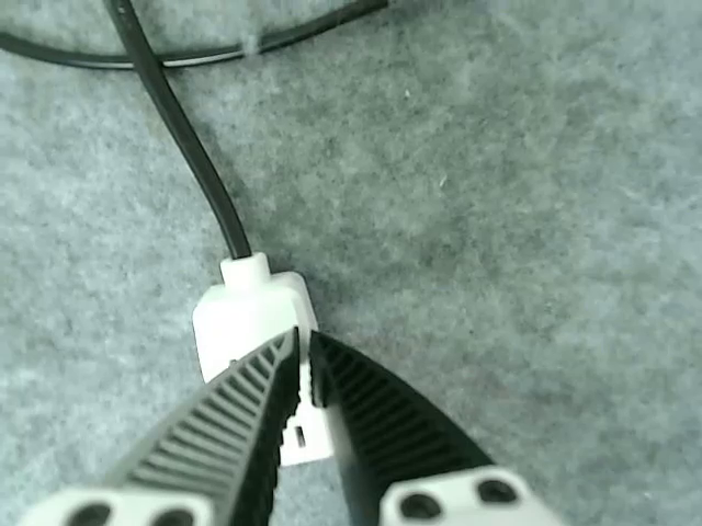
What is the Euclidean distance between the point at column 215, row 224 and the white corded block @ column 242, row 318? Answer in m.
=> 0.028 m
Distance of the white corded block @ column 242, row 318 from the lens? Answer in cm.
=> 12.9 cm
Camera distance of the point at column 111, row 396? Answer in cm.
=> 15.1 cm
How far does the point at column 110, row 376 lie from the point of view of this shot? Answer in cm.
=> 14.9 cm
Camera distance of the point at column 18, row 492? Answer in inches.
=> 6.3 in
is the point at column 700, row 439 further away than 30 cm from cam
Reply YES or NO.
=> NO
